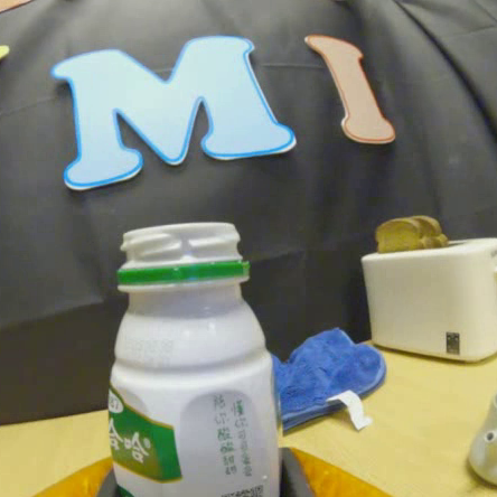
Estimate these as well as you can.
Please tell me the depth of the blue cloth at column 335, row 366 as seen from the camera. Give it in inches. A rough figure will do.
15
